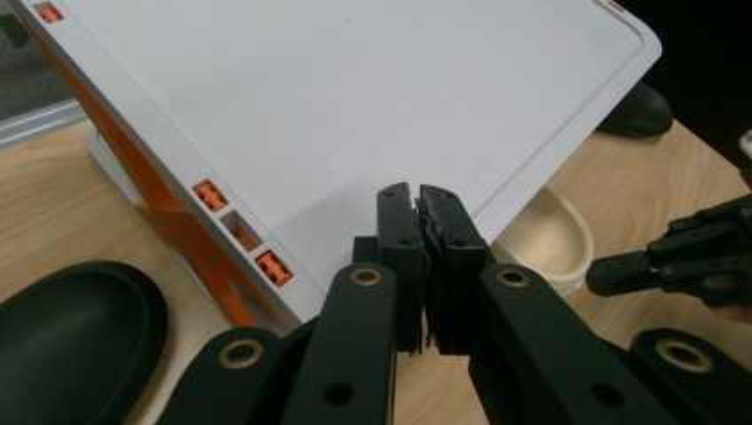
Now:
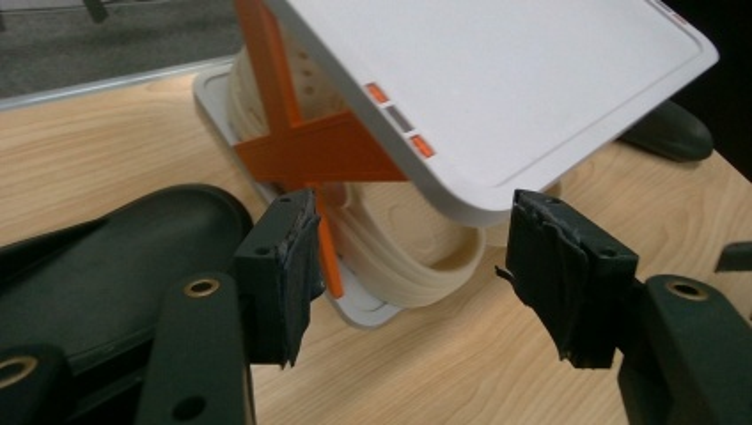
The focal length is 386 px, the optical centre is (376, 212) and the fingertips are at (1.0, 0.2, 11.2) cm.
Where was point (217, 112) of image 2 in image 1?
[112, 168]
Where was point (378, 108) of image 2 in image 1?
[212, 219]
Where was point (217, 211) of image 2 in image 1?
[115, 294]
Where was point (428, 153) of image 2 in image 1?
[281, 277]
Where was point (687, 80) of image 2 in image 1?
[628, 86]
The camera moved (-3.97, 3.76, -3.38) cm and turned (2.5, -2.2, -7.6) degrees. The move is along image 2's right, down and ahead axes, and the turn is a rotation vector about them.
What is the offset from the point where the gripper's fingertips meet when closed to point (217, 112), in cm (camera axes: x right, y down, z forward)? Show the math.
In image 1: (112, 168)
Lens distortion: small
With the camera's turn undone = (112, 168) rotated by (-2.5, 2.2, 7.6) degrees = (141, 153)
Parallax in x = 141 - 217 = -76 px
Pixels from centre = 141 - 376 = -235 px
Depth = (focal length * move right - pixels from centre * move ahead) / parallax = (386 * (-3.97) - (-235) * (-3.38)) / (-76) = (-1532.42 - 794.3) / (-76) = -2326.72 / (-76) = 30.6 cm
Right of the camera = (x - centre x) * depth / focal length = (217 - 376) * 30.6 / 386 = -12.6 cm
Down from the camera = (y - centre y) * depth / focal length = (112 - 212) * 30.6 / 386 = -7.9 cm
From the fingertips = (right, down, depth) - fingertips = (-12.6, -7.9, 30.6) - (1.0, 0.2, 11.2) = (-13.6, -8.1, 19.4) cm
Is that point where the fingertips would close? no
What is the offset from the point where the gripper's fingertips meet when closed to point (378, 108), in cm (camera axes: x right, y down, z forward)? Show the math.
In image 1: (212, 219)
Lens distortion: small
With the camera's turn undone = (212, 219) rotated by (-2.5, 2.2, 7.6) degrees = (229, 215)
Parallax in x = 229 - 378 = -149 px
Pixels from centre = 229 - 376 = -147 px
Depth = (focal length * move right - pixels from centre * move ahead) / parallax = (386 * (-3.97) - (-147) * (-3.38)) / (-149) = (-1532.42 - 496.86) / (-149) = -2029.28 / (-149) = 13.6 cm
Right of the camera = (x - centre x) * depth / focal length = (378 - 376) * 13.6 / 386 = 0.1 cm
Down from the camera = (y - centre y) * depth / focal length = (108 - 212) * 13.6 / 386 = -3.7 cm
From the fingertips = (right, down, depth) - fingertips = (0.1, -3.7, 13.6) - (1.0, 0.2, 11.2) = (-0.9, -3.9, 2.4) cm
Is that point where the fingertips would close? no
